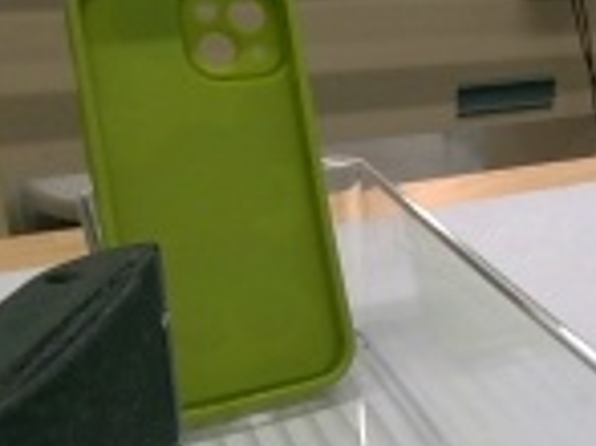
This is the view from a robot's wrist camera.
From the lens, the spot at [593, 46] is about 65.2 inches away.
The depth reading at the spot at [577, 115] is 67.2 inches.
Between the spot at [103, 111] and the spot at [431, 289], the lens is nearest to the spot at [103, 111].
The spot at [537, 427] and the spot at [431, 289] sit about 4.2 inches from each other.
